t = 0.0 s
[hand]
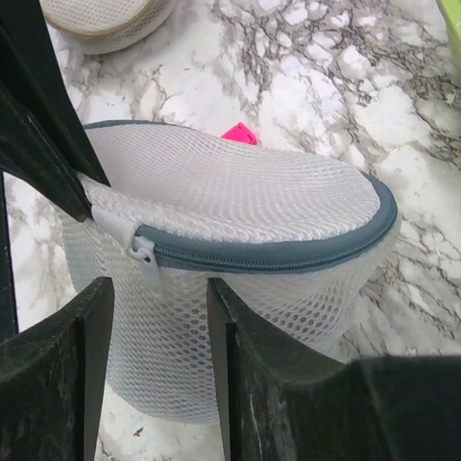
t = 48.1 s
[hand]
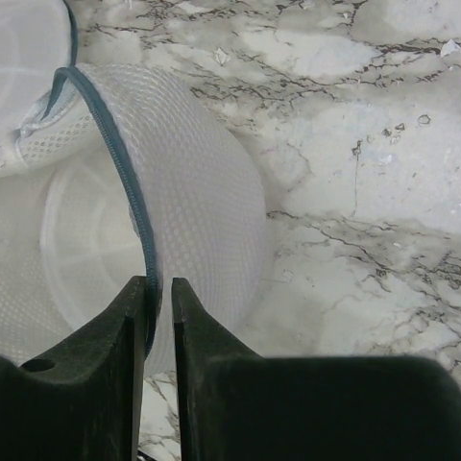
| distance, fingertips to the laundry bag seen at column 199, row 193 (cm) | 4.2 |
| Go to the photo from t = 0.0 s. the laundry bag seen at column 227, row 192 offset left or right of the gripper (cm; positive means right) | +3.0 |
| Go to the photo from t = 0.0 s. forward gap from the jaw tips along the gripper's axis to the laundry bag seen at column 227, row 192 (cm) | 5.0 |
